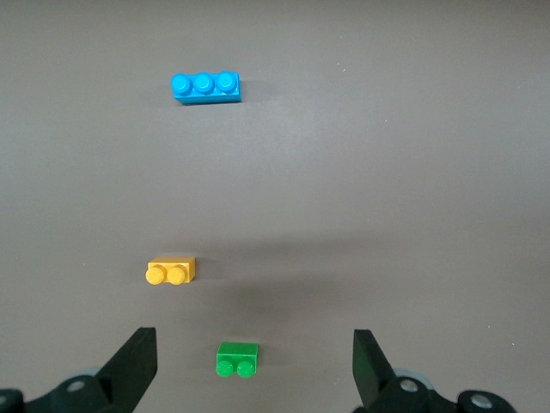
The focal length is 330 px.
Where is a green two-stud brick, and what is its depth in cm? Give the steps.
Pixel: (237, 357)
Edges: (216, 358), (256, 361)
Span in pixels = √((256 - 216)² + (361 - 358)²) = 40 px
Real span ≈ 6.2 cm
Distance = focal length · real span / span in pixels = 330 · 6.2 / 40 = 51.1 cm
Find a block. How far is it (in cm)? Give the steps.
Pixel: (201, 88)
Edges: (173, 89), (239, 86)
Span in pixels = √((239 - 173)² + (89 - 86)²) = 66 px
Real span ≈ 9.2 cm
Distance = focal length · real span / span in pixels = 330 · 9.2 / 66 = 46.0 cm
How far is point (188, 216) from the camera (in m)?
0.53
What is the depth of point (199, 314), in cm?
55.1
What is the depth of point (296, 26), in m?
0.50
